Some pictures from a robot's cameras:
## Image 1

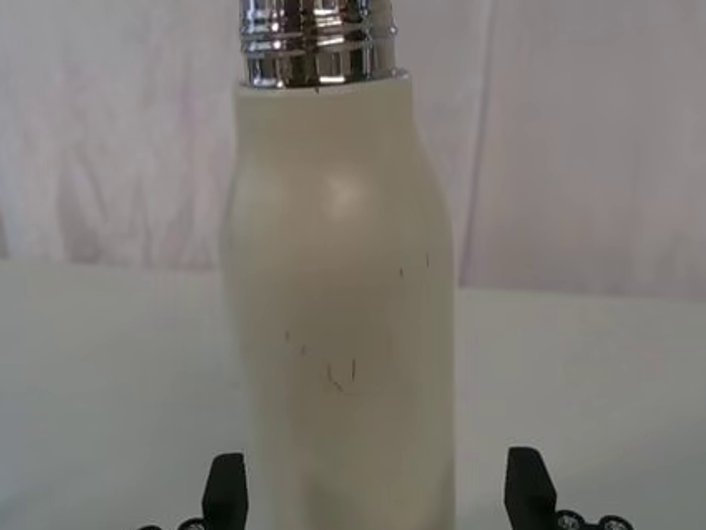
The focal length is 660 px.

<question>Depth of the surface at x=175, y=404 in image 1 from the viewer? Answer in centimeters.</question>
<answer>Approx. 39.9 cm</answer>
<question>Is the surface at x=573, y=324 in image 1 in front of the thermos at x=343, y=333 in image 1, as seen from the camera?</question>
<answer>No</answer>
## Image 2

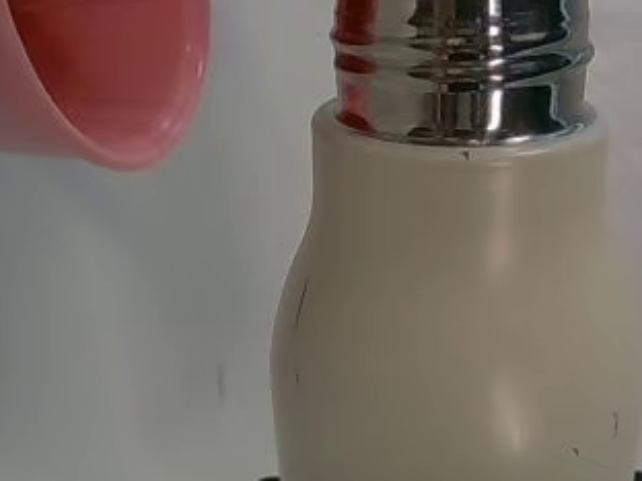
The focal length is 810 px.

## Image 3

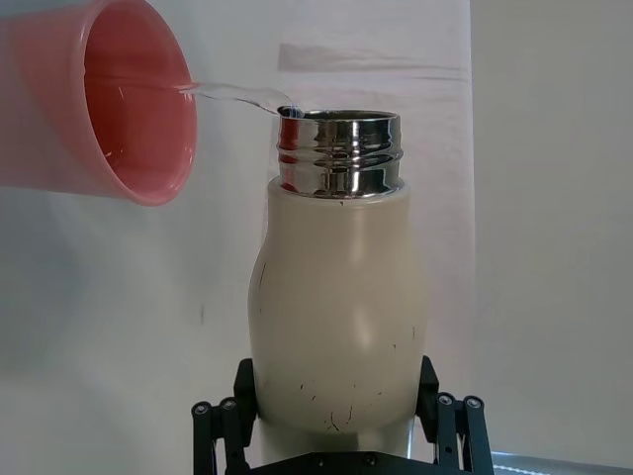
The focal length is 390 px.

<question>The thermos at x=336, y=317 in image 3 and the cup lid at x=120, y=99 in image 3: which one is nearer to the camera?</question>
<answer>The thermos</answer>
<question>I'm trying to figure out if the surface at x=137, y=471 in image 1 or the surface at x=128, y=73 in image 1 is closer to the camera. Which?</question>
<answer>The surface at x=137, y=471 in image 1</answer>
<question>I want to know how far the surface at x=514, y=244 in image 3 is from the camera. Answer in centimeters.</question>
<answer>Approx. 75.2 cm</answer>
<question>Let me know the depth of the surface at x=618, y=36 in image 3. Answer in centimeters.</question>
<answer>Approx. 65.0 cm</answer>
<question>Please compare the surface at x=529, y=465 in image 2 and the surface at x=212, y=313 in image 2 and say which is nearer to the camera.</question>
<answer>The surface at x=529, y=465 in image 2</answer>
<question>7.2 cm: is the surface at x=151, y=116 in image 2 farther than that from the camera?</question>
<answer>Yes</answer>
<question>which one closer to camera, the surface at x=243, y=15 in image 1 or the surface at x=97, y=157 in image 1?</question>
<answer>The surface at x=243, y=15 in image 1</answer>
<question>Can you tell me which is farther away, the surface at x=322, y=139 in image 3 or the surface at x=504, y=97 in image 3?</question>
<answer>The surface at x=504, y=97 in image 3</answer>
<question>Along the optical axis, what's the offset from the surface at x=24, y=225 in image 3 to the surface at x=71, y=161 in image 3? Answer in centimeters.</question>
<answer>Approx. -6.5 cm</answer>
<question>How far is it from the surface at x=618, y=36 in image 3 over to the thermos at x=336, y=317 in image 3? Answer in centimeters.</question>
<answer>Approx. 81.3 cm</answer>
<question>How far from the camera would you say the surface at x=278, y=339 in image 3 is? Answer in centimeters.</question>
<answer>Approx. 13.4 cm</answer>
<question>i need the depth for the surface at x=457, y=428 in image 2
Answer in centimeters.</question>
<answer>Approx. 12.7 cm</answer>
